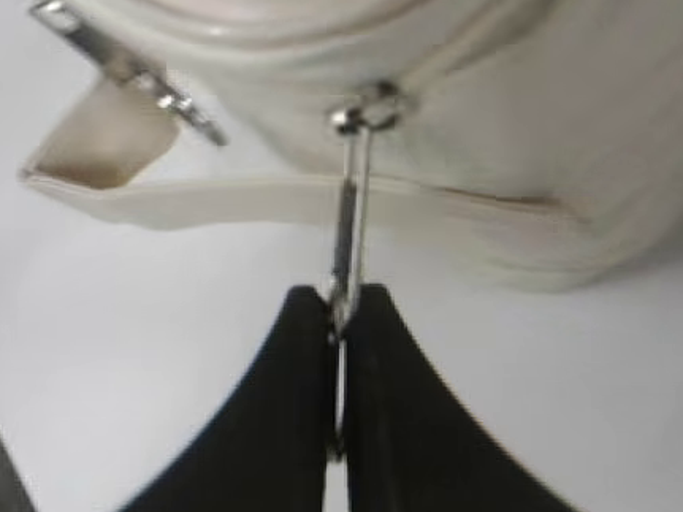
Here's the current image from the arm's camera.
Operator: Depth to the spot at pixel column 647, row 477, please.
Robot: approx. 144 millimetres
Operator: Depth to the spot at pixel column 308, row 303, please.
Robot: approx. 112 millimetres
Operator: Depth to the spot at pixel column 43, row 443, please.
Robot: approx. 222 millimetres
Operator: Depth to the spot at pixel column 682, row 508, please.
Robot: approx. 141 millimetres
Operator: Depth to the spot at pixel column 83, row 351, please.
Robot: approx. 222 millimetres
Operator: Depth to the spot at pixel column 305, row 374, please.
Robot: approx. 93 millimetres
